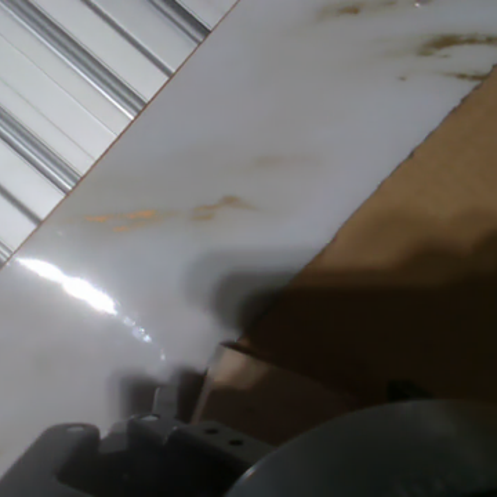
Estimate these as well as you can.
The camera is 273 mm above the tabletop.
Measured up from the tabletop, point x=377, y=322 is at 0 mm.
